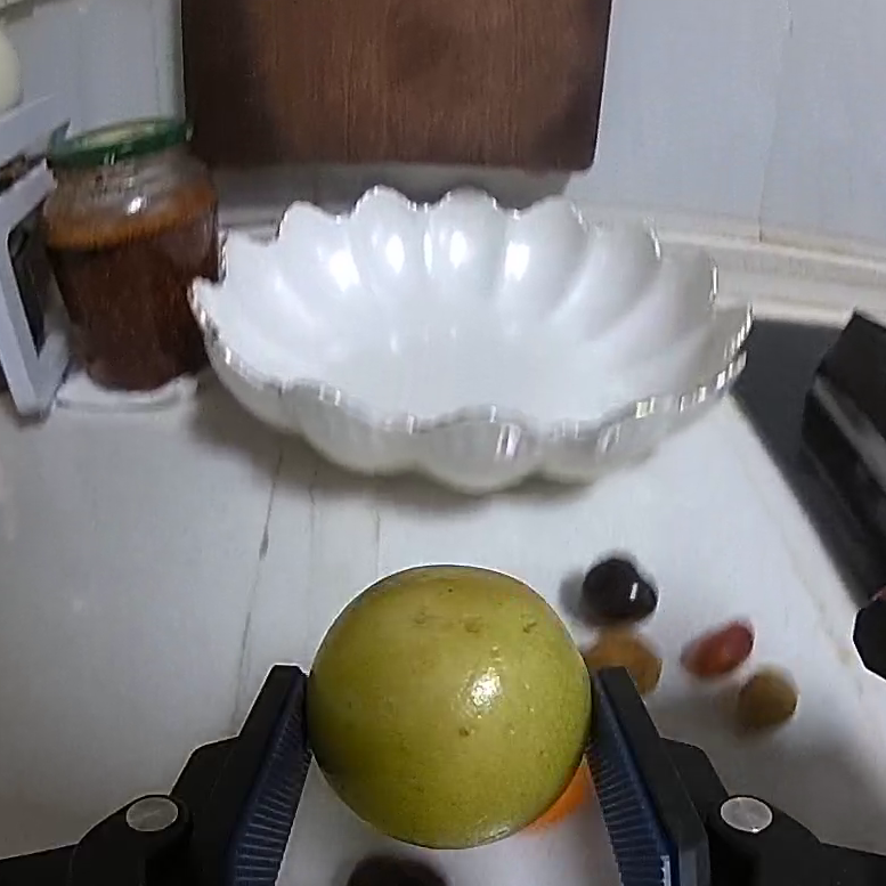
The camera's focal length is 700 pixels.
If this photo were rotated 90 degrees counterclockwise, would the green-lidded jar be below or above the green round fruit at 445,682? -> below
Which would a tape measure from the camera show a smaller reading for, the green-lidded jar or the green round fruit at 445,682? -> the green round fruit
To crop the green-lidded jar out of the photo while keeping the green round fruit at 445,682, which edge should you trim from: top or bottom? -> top
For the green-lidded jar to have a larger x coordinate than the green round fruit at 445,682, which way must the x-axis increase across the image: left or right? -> left
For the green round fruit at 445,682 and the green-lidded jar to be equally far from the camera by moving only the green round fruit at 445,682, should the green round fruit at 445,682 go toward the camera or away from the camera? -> away from the camera
